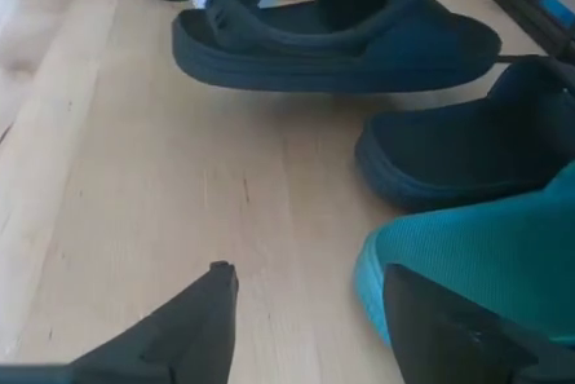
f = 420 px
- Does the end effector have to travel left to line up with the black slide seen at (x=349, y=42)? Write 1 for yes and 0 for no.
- 0
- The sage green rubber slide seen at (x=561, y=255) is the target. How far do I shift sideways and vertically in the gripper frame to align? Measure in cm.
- 14.6 cm to the right; 3.8 cm down
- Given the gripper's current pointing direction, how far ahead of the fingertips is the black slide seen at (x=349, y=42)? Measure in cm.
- 18.5 cm
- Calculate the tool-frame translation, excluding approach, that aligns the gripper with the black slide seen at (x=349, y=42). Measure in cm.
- 3.9 cm to the right; 7.0 cm up
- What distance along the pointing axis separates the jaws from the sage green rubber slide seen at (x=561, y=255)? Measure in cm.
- 10.6 cm
